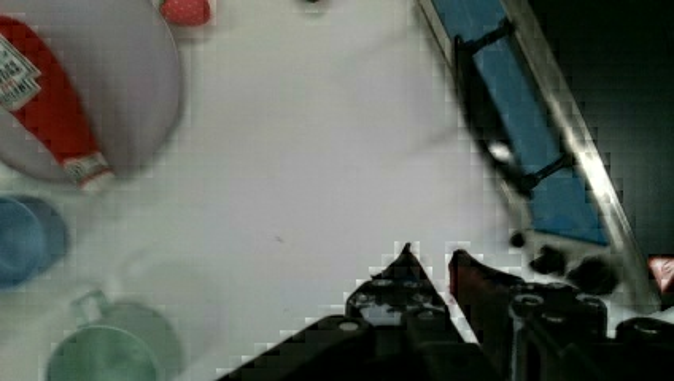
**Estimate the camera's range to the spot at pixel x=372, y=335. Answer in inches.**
The depth of the spot at pixel x=372, y=335 is 4.1 inches.

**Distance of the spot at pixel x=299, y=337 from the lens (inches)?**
The spot at pixel x=299, y=337 is at a depth of 4.0 inches.

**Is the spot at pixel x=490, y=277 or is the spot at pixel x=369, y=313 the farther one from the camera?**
Of the spot at pixel x=490, y=277 and the spot at pixel x=369, y=313, the camera is farther from the spot at pixel x=490, y=277.

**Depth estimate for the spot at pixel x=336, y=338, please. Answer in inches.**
The spot at pixel x=336, y=338 is at a depth of 4.1 inches.

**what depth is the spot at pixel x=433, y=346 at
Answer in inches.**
From the lens, the spot at pixel x=433, y=346 is about 3.5 inches away.

